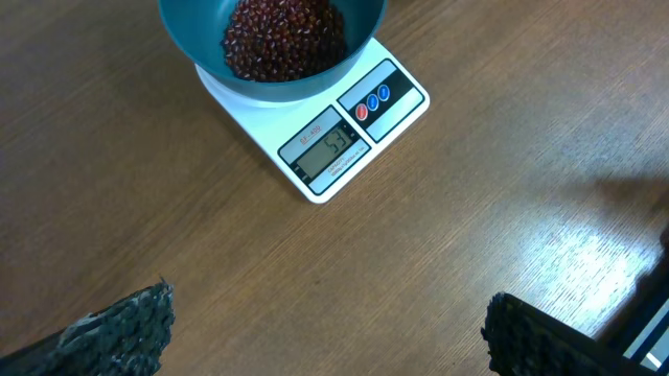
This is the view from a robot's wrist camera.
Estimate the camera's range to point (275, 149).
Around 0.306 metres
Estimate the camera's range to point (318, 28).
Around 0.308 metres
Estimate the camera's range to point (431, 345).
Around 0.293 metres
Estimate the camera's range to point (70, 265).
Around 0.301 metres
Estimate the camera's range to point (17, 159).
Around 0.322 metres
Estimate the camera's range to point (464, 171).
Around 0.327 metres
